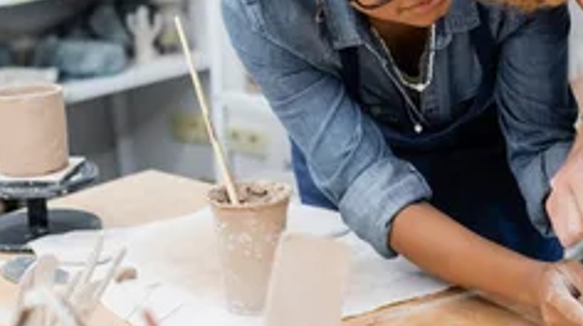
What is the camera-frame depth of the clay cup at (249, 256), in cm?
160.4
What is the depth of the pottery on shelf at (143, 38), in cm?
416.8
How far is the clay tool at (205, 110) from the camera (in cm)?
161.5
